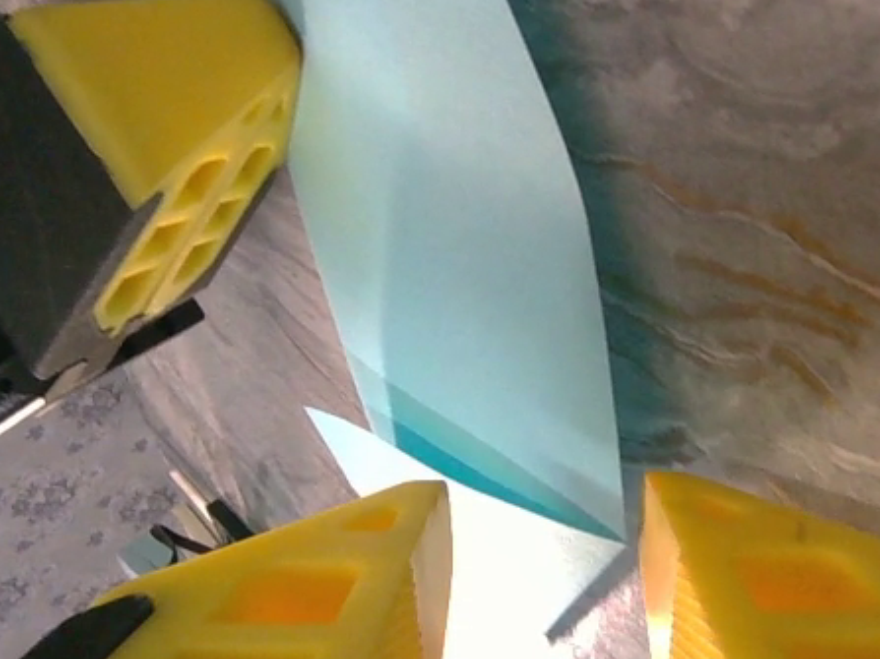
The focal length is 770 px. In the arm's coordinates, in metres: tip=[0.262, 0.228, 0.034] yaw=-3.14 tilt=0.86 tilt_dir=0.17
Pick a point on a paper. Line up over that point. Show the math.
Paper: pixel (438, 181)
Spot straight below the gripper: (660, 423)
Gap right in the picture ≈ -0.043 m
Gap up in the picture ≈ 0.022 m
Picture right, in the arm's axes = (cos(yaw), sin(yaw)) = (cos(-3.14), sin(-3.14)) = (-1.000, -0.002)
Picture up, in the arm's axes = (-sin(yaw), cos(yaw)) = (0.002, -1.000)
Move = gap right × picture right + gap up × picture up = -0.043 × (-1.000, -0.002) + 0.022 × (0.002, -1.000) = (0.043, -0.022) m
Target = tip + move = (0.262, 0.228) + (0.043, -0.022) = (0.305, 0.206) m
Length of the move = √(0.043² + (-0.022)²) = 0.048 m
Already lined up (within 0.02 m)? 0.048 ≥ 0.02, so no
